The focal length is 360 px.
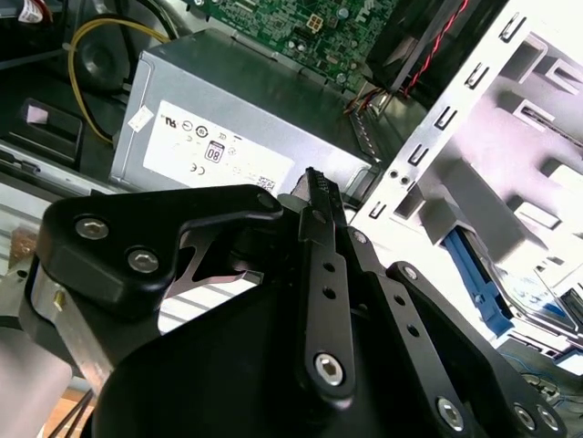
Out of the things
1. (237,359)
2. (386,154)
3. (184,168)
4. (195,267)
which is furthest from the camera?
(386,154)

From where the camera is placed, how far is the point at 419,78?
0.18 metres

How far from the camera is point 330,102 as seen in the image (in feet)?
0.93

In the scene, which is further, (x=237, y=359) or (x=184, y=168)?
(x=184, y=168)

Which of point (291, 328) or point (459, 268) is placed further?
point (459, 268)

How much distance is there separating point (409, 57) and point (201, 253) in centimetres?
13.9

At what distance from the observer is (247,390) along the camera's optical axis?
62 millimetres

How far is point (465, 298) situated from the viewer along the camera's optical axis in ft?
1.53

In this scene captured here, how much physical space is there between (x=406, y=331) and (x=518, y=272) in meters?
0.22

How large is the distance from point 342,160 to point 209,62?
0.323ft

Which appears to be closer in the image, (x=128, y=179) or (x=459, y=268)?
(x=128, y=179)

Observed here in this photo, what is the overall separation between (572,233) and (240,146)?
409mm

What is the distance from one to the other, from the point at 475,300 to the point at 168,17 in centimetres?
34.2

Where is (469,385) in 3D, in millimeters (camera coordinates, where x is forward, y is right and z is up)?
(86, 43, -41)

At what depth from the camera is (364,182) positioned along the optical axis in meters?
0.21

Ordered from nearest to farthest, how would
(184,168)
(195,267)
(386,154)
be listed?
(195,267), (184,168), (386,154)

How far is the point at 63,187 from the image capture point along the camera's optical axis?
0.680 ft

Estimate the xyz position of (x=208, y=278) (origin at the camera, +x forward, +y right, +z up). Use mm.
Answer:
(103, -24, -18)

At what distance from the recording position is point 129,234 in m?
0.08

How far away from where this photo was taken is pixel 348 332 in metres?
0.07

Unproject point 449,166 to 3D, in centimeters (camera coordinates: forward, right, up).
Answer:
(36.3, 16.1, 5.1)

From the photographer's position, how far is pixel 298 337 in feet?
0.22

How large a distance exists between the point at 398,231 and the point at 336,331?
1.180 ft
